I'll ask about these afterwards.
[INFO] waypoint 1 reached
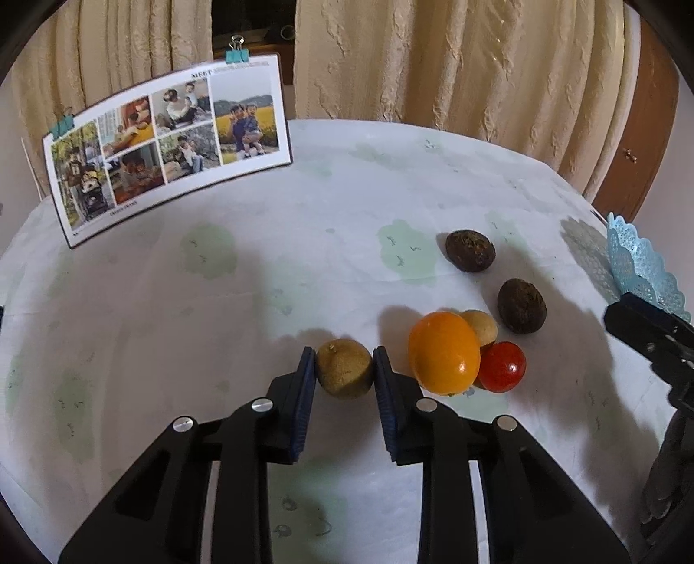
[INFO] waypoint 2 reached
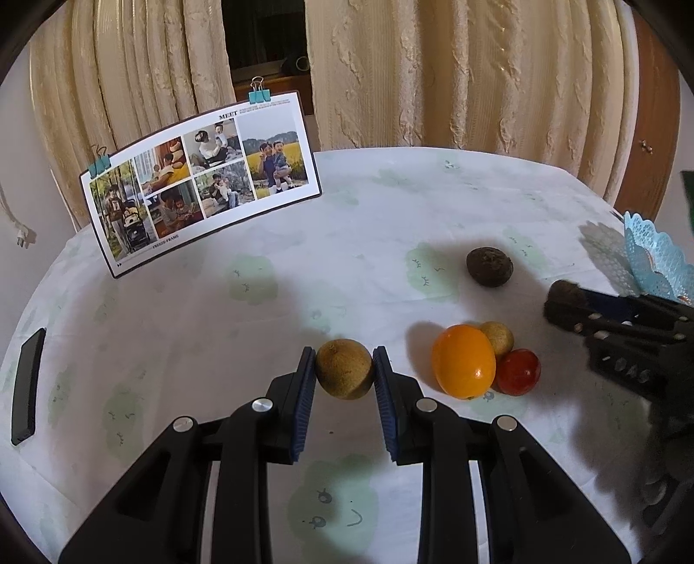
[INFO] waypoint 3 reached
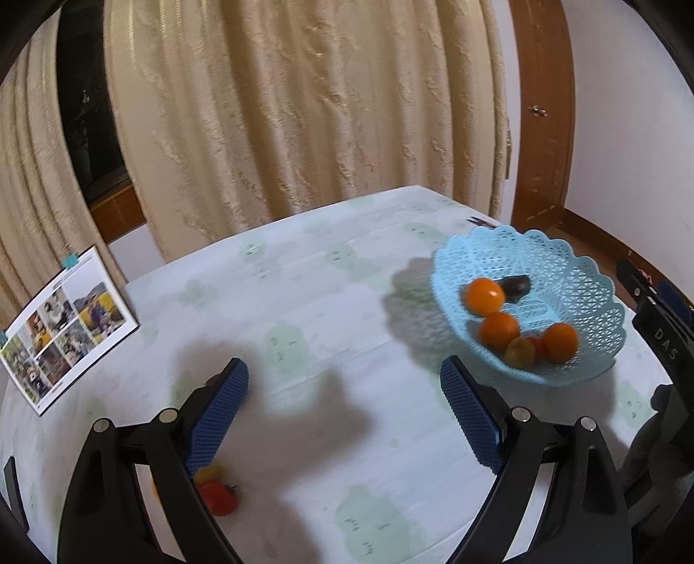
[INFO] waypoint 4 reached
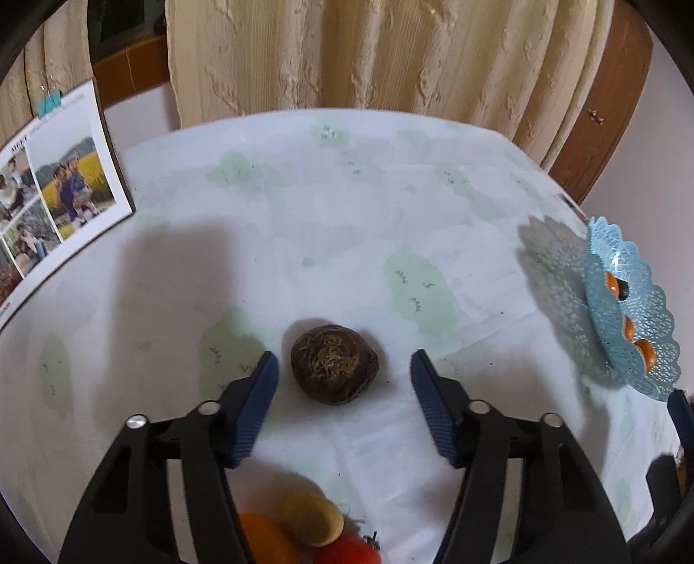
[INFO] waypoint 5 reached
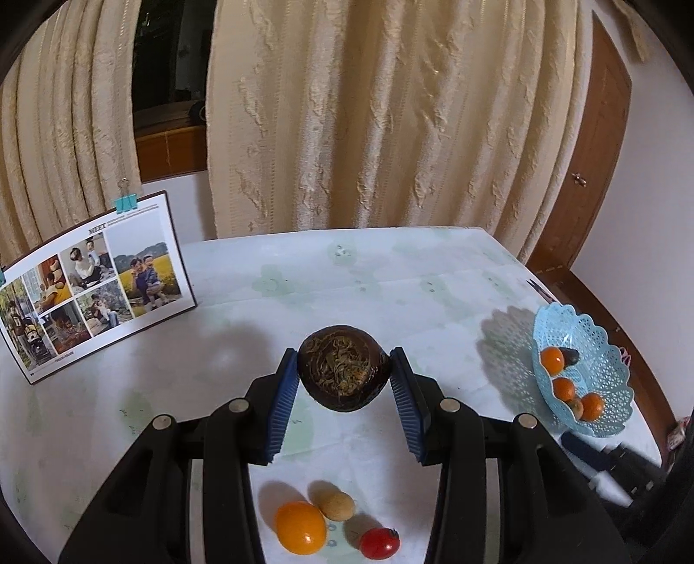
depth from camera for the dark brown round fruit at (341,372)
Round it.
Around 11 cm.

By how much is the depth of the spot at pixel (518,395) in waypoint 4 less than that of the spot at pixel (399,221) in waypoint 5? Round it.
57 cm.

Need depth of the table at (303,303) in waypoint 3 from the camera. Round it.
Around 31 cm.

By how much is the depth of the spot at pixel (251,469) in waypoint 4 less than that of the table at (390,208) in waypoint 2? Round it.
19 cm.

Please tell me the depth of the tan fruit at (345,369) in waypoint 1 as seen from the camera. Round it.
Around 10 cm.

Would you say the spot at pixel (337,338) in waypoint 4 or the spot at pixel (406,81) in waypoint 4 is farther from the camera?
The spot at pixel (406,81) in waypoint 4.

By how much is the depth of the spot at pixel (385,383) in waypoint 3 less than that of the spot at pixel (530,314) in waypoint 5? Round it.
15 cm.

